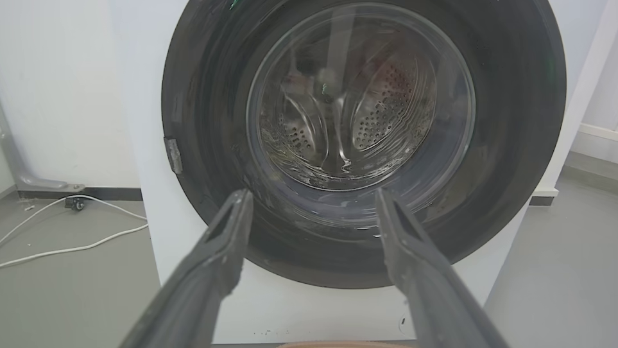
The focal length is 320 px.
Q1. Report the depth value at the spot at (61,310). Measure in cm. Answer in a sentence.
A1. That's 72.1 centimetres.

Q2. What's the additional depth of the white washing machine at (310,309) compared with the spot at (454,110) (cm)? Tell me briefly.
A2. Around 14.7 centimetres, I think.

Q3. Estimate the camera's range to the spot at (287,259). Measure in cm. Answer in a sentence.
A3. It's 47.7 centimetres away.

Q4. What's the camera's distance to the spot at (372,22) (cm)? Tell me briefly.
A4. 38.1 centimetres.

